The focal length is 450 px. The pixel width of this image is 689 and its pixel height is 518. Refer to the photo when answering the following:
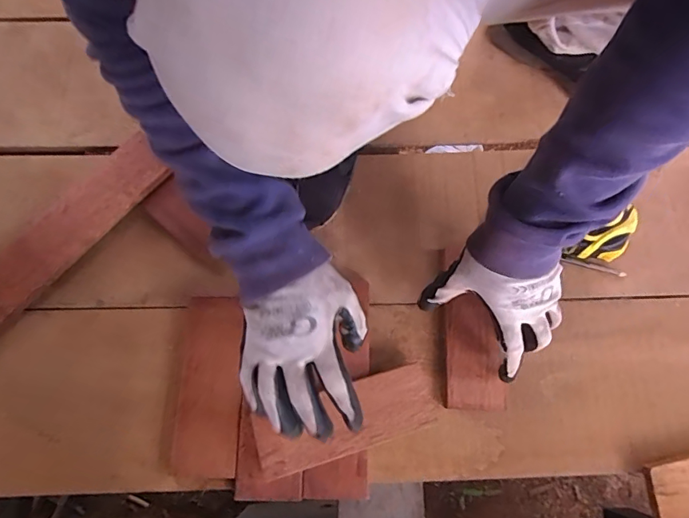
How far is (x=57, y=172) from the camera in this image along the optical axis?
54.5cm

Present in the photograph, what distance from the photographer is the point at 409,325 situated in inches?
19.90

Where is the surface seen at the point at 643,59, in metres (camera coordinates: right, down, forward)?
(0.186, -0.123, 0.282)

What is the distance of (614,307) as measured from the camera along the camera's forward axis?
0.518 m

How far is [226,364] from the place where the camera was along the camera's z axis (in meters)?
0.477

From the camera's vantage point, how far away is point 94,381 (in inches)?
19.05

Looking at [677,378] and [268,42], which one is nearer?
[268,42]

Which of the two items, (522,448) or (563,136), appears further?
(522,448)

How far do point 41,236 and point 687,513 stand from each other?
2.389 ft

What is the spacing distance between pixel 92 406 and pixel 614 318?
579mm

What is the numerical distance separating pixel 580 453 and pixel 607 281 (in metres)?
0.193

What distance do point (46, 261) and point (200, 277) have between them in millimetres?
166

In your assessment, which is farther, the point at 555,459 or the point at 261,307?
the point at 555,459

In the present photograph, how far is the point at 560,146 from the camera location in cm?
33.9

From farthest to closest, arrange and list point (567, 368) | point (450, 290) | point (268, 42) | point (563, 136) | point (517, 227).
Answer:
point (567, 368) > point (450, 290) > point (517, 227) > point (563, 136) > point (268, 42)

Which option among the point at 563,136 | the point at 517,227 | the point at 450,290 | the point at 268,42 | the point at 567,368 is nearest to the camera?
the point at 268,42

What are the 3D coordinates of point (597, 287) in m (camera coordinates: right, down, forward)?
(0.291, 0.033, 0.522)

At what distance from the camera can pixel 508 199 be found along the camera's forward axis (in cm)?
39.1

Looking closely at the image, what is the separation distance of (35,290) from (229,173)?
298 mm

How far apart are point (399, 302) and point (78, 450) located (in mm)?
368

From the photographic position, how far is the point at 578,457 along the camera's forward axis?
0.469 m

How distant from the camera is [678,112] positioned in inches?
10.88

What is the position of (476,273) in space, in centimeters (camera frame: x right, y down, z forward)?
(12.2, 1.3, 41.9)
